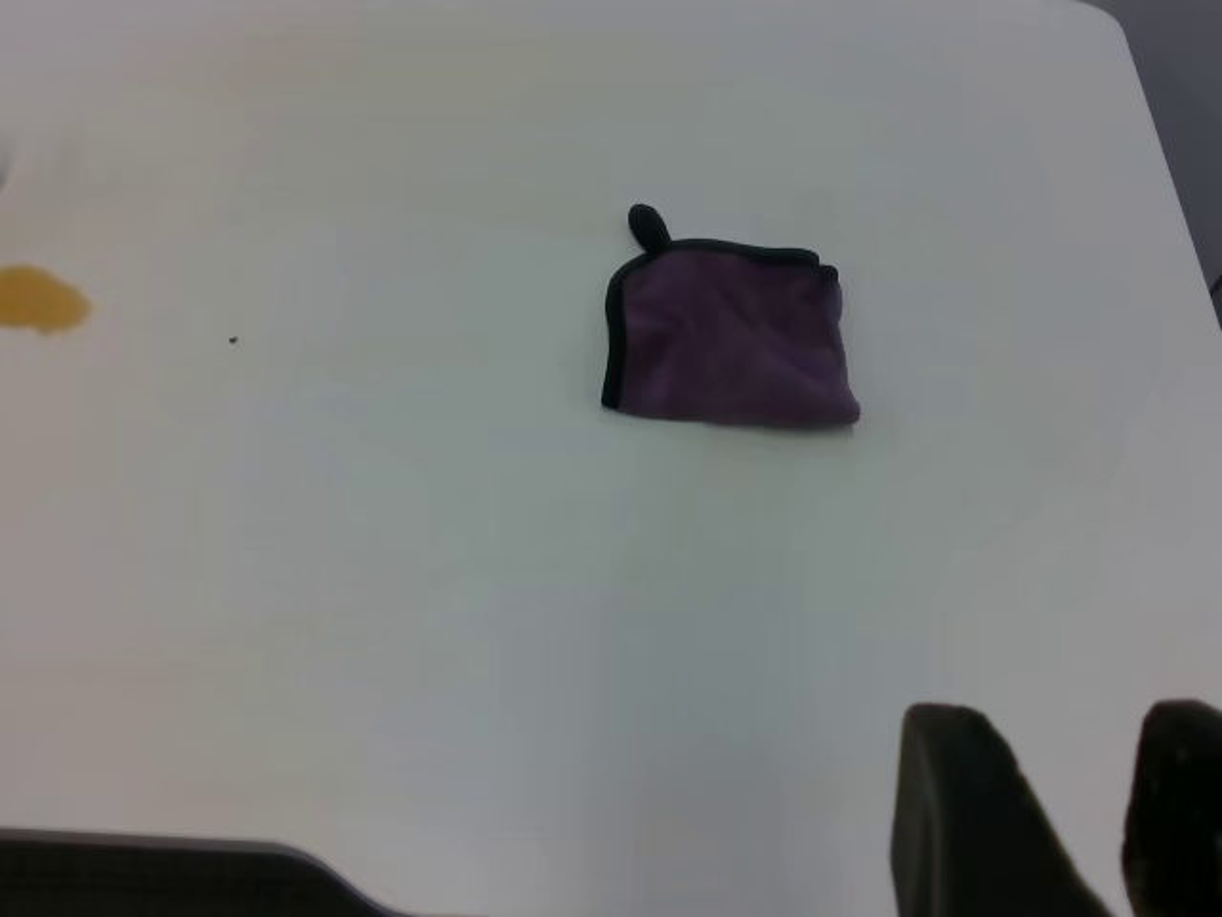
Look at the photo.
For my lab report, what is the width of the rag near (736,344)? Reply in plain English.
I'd put it at 12.0 cm.
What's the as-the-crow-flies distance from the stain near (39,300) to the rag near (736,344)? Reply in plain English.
It comes to 35.2 cm.
